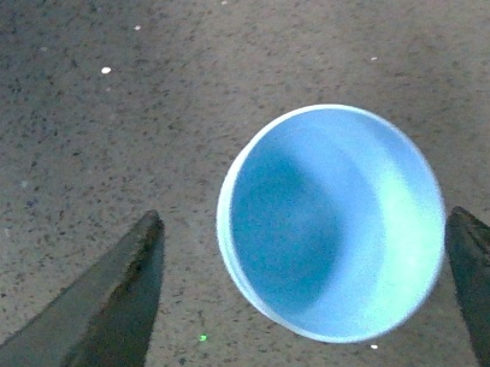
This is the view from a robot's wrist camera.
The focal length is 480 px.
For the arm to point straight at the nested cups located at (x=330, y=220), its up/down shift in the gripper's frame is 93 millimeters down.
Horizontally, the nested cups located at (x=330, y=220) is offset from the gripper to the right.
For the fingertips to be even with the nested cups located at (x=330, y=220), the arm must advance 102 millimeters.
